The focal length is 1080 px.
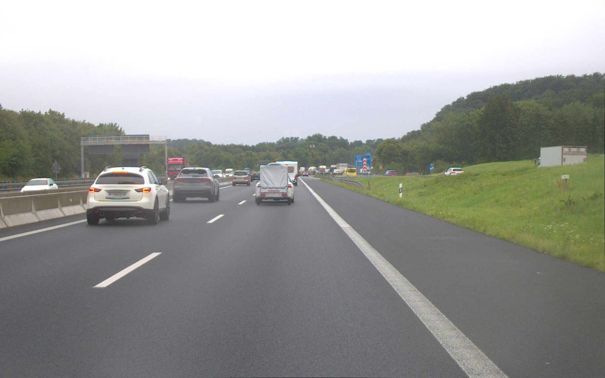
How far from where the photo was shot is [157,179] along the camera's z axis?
97.8ft

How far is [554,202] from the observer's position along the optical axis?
3712cm

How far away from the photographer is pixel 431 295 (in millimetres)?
13058

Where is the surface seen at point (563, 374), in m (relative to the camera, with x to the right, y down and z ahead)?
(1.93, 1.38, 7.92)

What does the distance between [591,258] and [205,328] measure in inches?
379

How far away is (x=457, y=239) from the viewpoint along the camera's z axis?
2388 centimetres

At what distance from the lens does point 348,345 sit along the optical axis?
9.19 meters

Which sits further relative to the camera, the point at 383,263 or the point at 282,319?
the point at 383,263

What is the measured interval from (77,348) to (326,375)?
2.41 m

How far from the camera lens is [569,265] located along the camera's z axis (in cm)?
1736

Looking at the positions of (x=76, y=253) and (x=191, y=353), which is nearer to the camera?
(x=191, y=353)

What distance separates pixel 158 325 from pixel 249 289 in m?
3.49

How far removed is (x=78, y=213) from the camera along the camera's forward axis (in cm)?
3513

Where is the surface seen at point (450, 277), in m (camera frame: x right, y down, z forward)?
(2.09, 1.28, 15.07)

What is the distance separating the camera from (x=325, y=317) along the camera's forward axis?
11.1 m

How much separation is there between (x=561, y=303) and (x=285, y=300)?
3.22 meters

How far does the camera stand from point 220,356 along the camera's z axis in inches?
347

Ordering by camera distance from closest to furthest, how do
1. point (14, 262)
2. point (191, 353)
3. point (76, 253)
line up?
point (191, 353)
point (14, 262)
point (76, 253)

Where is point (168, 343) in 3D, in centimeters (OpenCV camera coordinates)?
(-115, 137, 939)

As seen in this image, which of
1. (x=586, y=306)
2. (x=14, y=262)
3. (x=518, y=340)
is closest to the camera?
(x=518, y=340)

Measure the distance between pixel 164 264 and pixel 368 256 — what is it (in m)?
3.76

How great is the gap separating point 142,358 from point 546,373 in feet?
10.4
